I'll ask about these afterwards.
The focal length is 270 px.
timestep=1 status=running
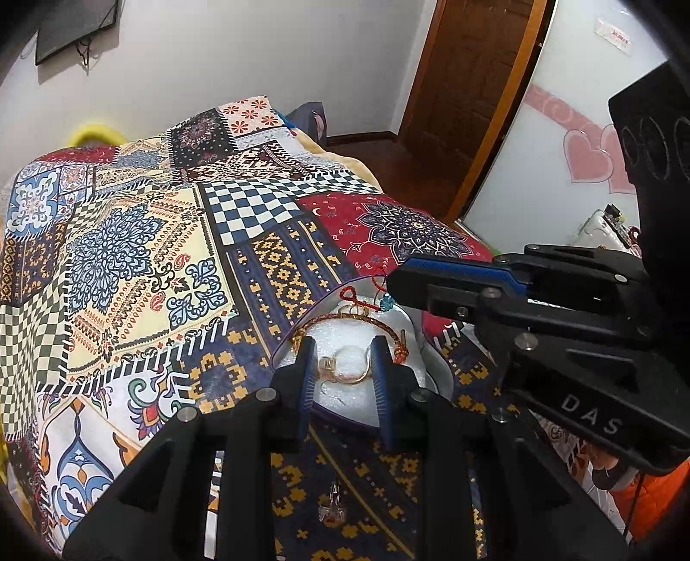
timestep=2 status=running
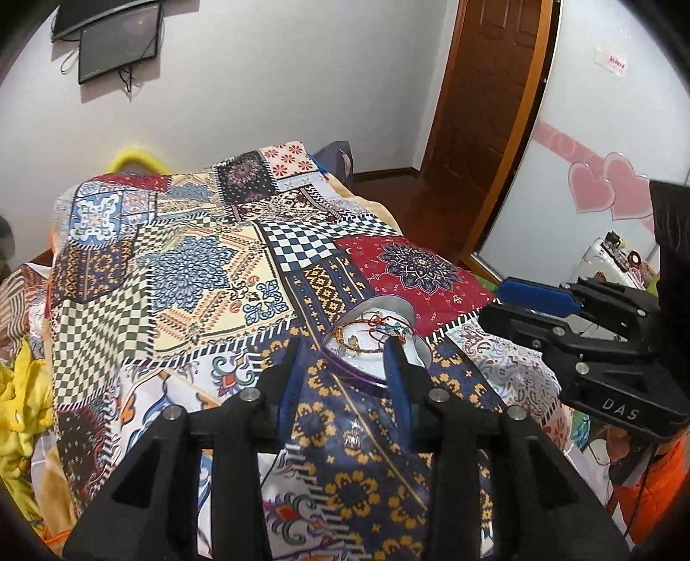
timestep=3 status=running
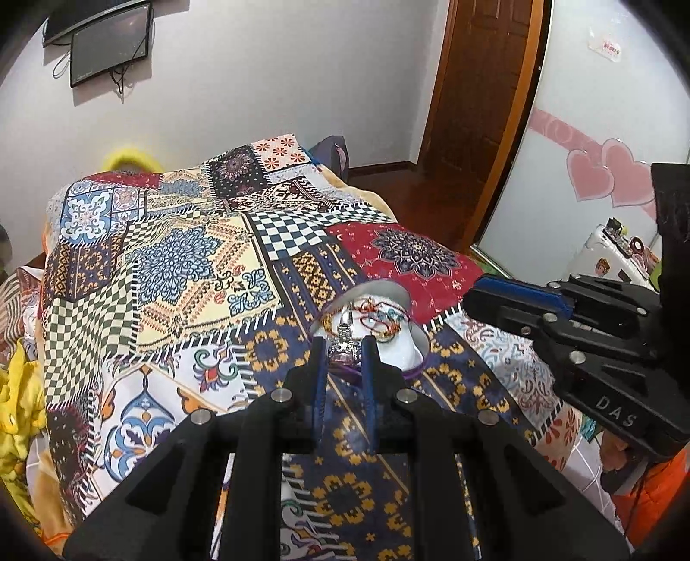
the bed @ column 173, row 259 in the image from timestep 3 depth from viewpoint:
0.281 m
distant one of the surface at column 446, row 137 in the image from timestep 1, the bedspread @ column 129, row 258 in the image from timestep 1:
The surface at column 446, row 137 in the image from timestep 1
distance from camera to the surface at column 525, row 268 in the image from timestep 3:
1.004 m
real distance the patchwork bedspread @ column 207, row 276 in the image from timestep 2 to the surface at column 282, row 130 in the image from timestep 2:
1.294 m
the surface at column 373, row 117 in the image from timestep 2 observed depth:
1.552 m
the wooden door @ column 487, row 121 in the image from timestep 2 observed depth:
1.348 m
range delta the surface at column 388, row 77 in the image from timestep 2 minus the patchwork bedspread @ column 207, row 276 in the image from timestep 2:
1.077 m
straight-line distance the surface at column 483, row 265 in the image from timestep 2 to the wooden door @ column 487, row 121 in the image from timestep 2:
1.019 m
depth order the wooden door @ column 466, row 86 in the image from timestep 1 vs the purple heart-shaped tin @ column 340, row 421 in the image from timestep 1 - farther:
The wooden door
